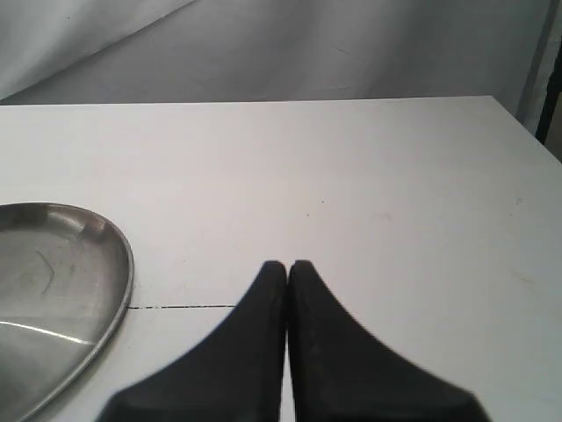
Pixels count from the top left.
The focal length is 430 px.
- Looking at this photo, what's the depth of point column 536, row 223 in centimetres? A rough figure will do. Say it as you would aloud.
- forty-two centimetres
- What is the depth value of point column 133, row 402 in centimetres? A rough figure will do. Say it as you would aloud.
- five centimetres
- Which sits closer to the camera, point column 83, row 32 or point column 557, row 378, in this frame?
- point column 557, row 378
- Point column 361, row 54 — depth in centimetres? A rough figure will do. Say it as you would aloud.
- ninety-one centimetres
- Who's closer to the camera, point column 179, row 142 or point column 210, row 87?
- point column 179, row 142
- Checking: how far is point column 557, row 378 from point column 361, row 54 in centimetres? A rough figure will do. Say it as you would aloud.
- seventy-five centimetres
